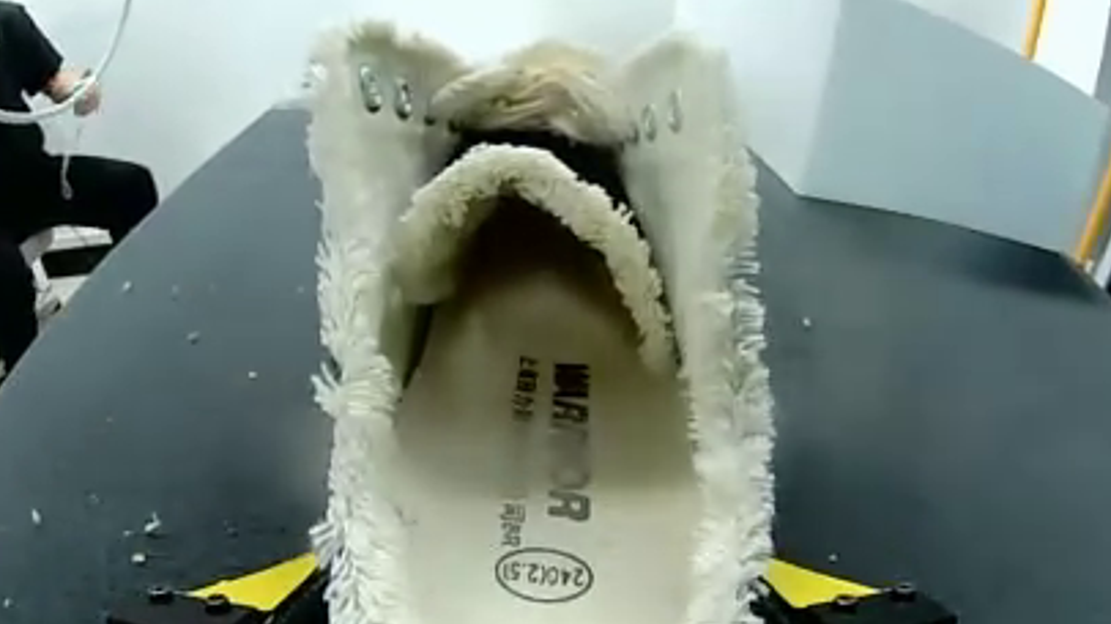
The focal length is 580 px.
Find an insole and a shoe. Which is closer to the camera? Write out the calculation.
Insole: pixel (529, 491), depth: about 11.0 cm
Shoe: pixel (540, 258), depth: about 15.6 cm
Depths: 11.0 < 15.6
Closer: insole
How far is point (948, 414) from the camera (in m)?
0.17
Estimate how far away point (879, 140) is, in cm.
29.4
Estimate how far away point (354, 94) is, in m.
0.10
